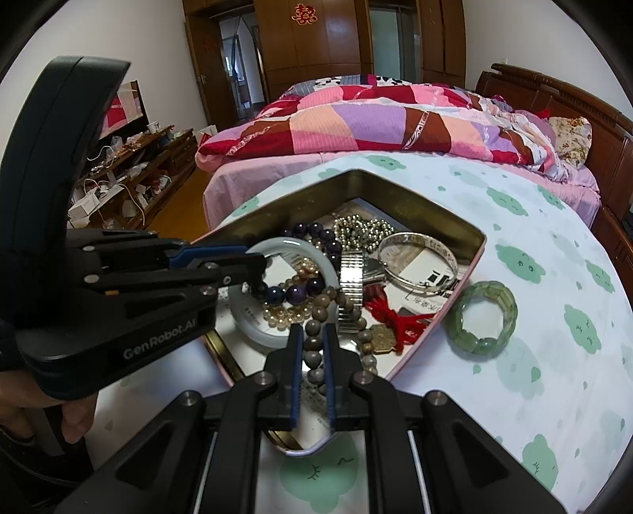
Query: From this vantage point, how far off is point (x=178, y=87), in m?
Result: Approximately 1.90m
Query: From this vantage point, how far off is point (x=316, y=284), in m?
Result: Approximately 0.17m
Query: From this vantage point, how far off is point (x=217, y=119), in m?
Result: Approximately 2.83m
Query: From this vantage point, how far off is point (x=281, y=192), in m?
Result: Approximately 0.28m
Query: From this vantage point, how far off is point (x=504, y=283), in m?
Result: Approximately 0.17m
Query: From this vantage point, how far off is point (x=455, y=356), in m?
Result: Approximately 0.14m
